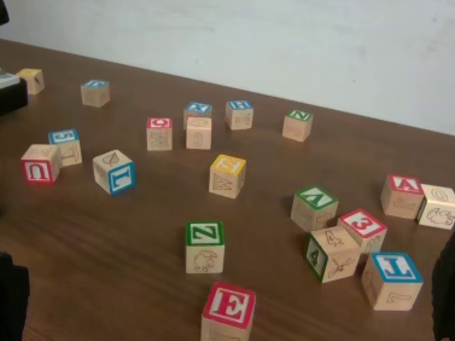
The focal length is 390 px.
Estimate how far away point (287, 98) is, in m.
0.649
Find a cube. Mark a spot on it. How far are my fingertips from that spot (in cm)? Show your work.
Where the fingertips would meet: pixel (210, 277), depth ≈ 9.5 cm
Cube: pixel (392, 281), depth ≈ 28.3 cm
Ahead = object depth - fingertip depth = 28.3 - 9.5 = 18.8 cm
Right of the fingertips ≈ 13.2 cm
Down from the fingertips ≈ 7.3 cm
Total distance = √(ahead² + right² + down²) = √(18.8² + 13.2² + 7.3²) = 24.1 cm
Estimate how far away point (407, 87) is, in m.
0.563
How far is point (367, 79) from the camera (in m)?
0.582
